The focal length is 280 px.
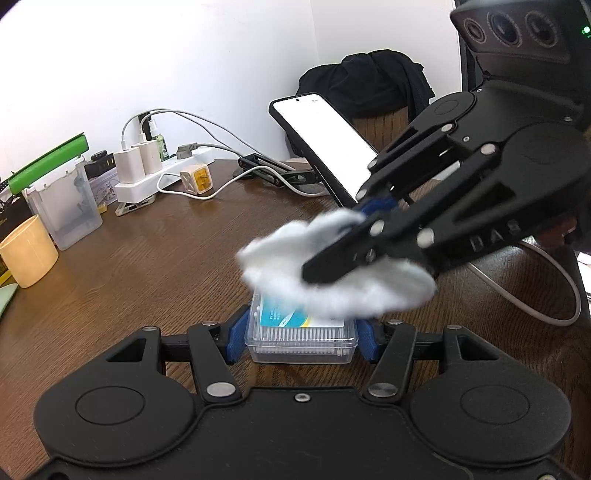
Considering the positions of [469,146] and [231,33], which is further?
[231,33]

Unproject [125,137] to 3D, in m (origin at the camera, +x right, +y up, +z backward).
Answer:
(-0.419, 0.256, -0.540)

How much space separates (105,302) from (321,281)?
0.227m

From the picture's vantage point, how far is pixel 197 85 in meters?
0.696

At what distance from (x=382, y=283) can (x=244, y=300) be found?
0.116m

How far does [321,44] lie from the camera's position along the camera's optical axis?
1.524m

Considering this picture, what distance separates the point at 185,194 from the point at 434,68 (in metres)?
1.715

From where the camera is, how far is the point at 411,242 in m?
0.115

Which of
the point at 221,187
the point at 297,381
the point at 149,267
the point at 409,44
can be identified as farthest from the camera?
the point at 409,44

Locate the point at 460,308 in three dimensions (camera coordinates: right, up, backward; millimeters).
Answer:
(116, -47, -170)

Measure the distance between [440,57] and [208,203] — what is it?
1.737 metres

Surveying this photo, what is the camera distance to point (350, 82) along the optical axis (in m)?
1.444

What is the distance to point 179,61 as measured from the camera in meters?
0.612

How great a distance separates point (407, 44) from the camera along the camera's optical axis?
4.303ft

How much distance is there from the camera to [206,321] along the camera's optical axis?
197 millimetres

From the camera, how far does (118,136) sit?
525 millimetres

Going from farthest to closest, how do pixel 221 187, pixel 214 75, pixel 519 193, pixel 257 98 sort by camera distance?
pixel 257 98 → pixel 214 75 → pixel 221 187 → pixel 519 193

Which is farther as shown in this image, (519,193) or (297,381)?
(297,381)

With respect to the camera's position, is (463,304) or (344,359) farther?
(463,304)

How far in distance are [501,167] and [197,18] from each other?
0.943 m

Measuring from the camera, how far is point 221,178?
1.542ft

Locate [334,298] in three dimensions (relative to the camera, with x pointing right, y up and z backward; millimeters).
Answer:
(19, -29, -142)

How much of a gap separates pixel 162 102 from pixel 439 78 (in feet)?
5.235
